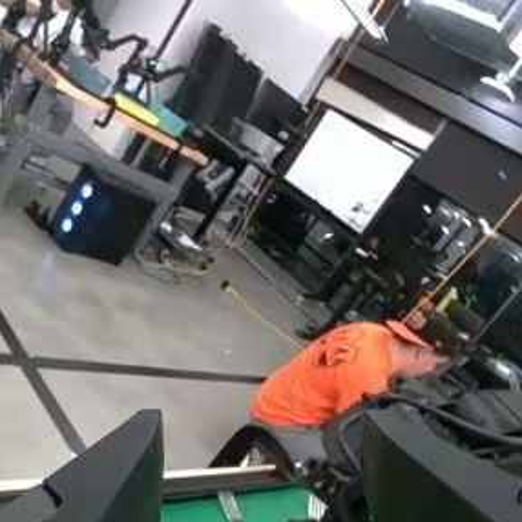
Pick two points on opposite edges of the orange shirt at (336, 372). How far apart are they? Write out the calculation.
True span ≈ 63.9 cm
Endpoints: (254, 416), (389, 344)
Span in pixels = √((389 - 254)² + (416 - 344)²) = 153 px
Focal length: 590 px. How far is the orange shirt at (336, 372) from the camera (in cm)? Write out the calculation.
Depth = focal length × true span / span in pixels = 590 × 63.9 / 153 = 246.4 cm
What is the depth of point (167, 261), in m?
4.377
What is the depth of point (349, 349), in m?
2.288
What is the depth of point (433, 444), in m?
0.088
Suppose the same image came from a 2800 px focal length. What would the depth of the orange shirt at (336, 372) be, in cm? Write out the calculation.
Depth = focal length × true span / span in pixels = 2800 × 63.9 / 153 = 1169.4 cm
